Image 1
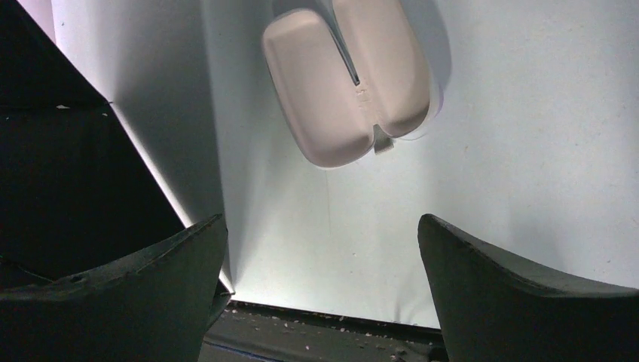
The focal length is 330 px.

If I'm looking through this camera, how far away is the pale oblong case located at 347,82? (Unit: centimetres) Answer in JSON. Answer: {"value_cm": 33.5}
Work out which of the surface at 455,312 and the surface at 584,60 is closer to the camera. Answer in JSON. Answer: {"value": "surface at 455,312"}
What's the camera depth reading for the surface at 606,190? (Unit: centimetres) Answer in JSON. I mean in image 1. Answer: {"value_cm": 23.4}
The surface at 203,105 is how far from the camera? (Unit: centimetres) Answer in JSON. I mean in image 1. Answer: {"value_cm": 46.9}
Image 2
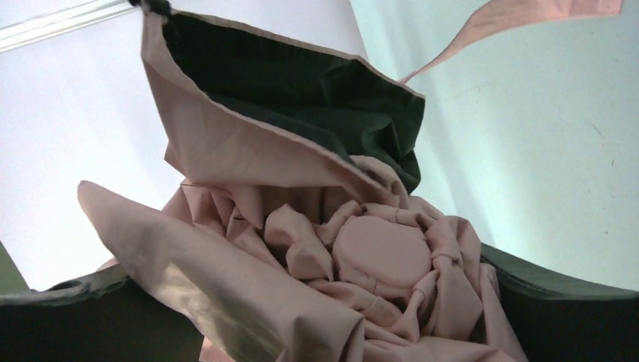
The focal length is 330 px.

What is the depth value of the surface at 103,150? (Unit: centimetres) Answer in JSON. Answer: {"value_cm": 72.8}
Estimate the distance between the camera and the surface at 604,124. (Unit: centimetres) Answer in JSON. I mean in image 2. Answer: {"value_cm": 26.9}
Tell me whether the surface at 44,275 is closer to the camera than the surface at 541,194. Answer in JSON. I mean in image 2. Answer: {"value": false}
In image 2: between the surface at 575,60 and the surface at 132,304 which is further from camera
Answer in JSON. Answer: {"value": "surface at 575,60"}
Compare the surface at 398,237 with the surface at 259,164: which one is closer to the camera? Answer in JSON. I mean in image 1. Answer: {"value": "surface at 398,237"}
